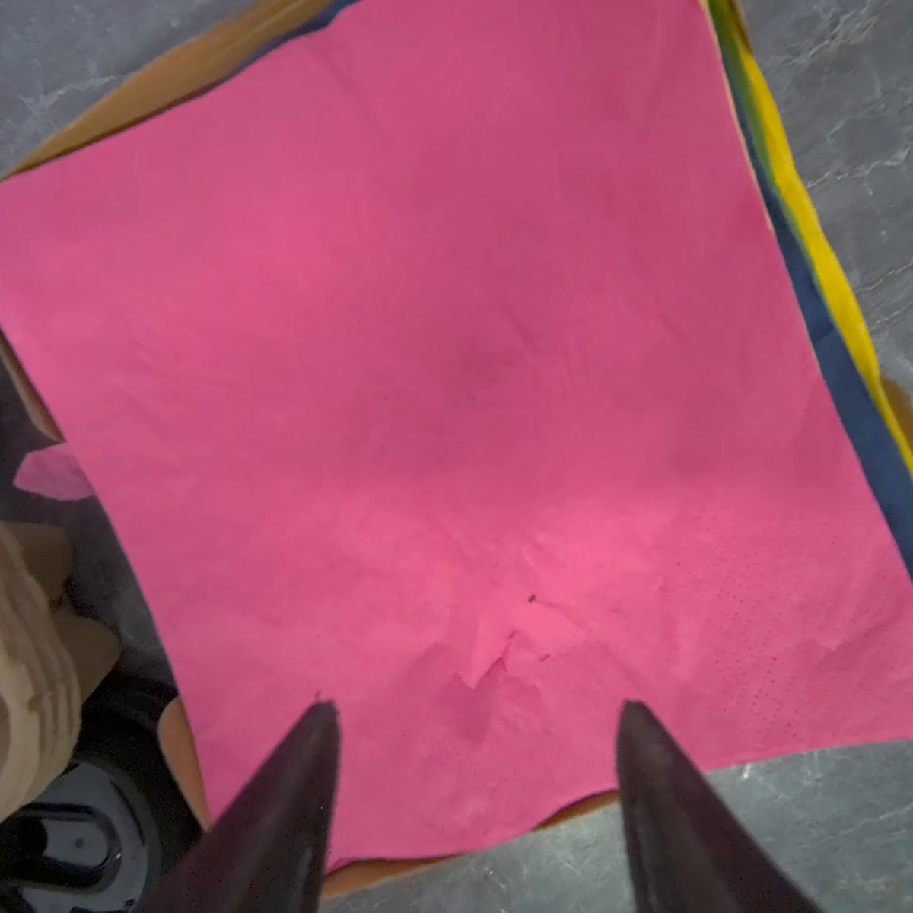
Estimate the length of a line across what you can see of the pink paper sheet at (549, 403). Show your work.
Physical span ≈ 18.9 cm
Endpoints: (131, 559), (797, 311)
Span in pixels = √((797 - 131)² + (559 - 311)²) = 711 px
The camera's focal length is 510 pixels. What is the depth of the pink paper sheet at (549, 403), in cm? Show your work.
Depth = focal length × physical span / span in pixels = 510 × 18.9 / 711 = 13.6 cm
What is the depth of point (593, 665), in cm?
13.7
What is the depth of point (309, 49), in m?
0.13
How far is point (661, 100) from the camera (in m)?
0.12
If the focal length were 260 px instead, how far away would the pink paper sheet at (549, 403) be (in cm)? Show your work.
Depth = focal length × physical span / span in pixels = 260 × 18.9 / 711 = 6.9 cm
